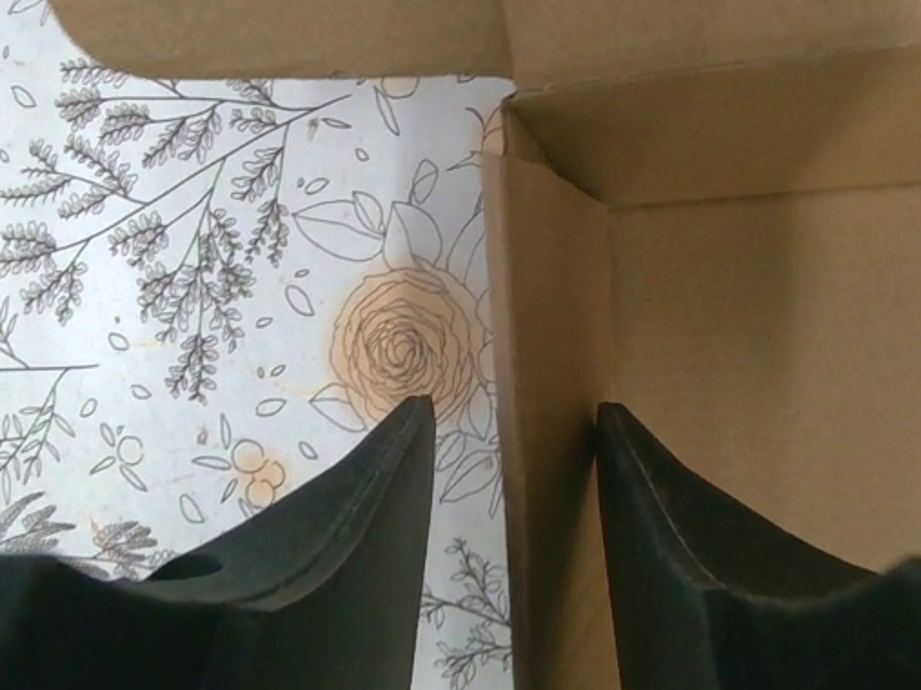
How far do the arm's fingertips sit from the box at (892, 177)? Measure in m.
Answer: Around 0.09 m, I'd say.
